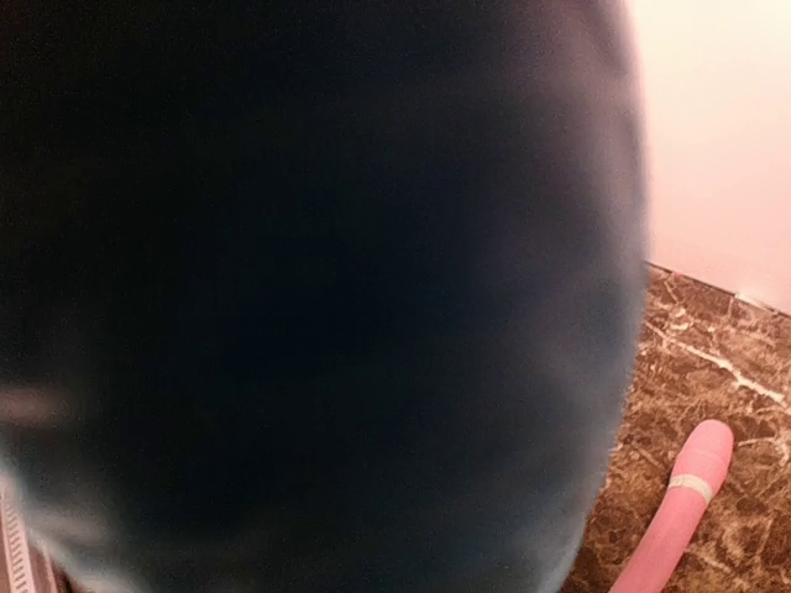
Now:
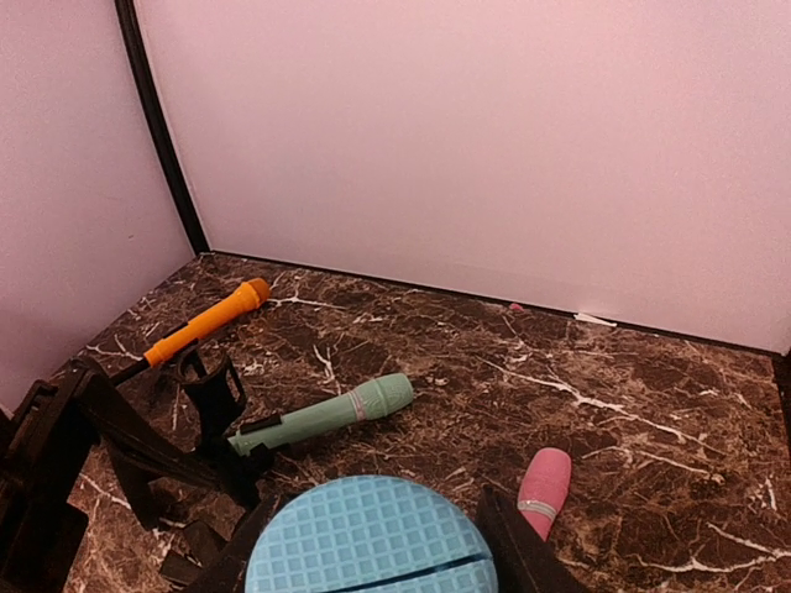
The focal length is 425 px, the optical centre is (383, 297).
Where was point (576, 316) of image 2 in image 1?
[738, 296]
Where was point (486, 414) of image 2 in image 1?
[642, 377]
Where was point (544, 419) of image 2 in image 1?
[702, 394]
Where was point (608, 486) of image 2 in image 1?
[762, 481]
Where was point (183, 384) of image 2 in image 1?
moved
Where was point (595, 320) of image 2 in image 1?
[757, 304]
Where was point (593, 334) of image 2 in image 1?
[756, 316]
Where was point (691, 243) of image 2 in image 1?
out of view
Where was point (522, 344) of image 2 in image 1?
[683, 312]
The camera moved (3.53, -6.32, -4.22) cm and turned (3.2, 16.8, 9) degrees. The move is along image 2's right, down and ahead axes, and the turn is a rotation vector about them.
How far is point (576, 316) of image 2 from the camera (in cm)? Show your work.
Match in image 1: (738, 296)
Lens distortion: too large to triangulate
Depth ≈ 57.8 cm
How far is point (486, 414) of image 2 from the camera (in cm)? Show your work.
Match in image 1: (642, 377)
Lens distortion: too large to triangulate
Depth ≈ 45.5 cm
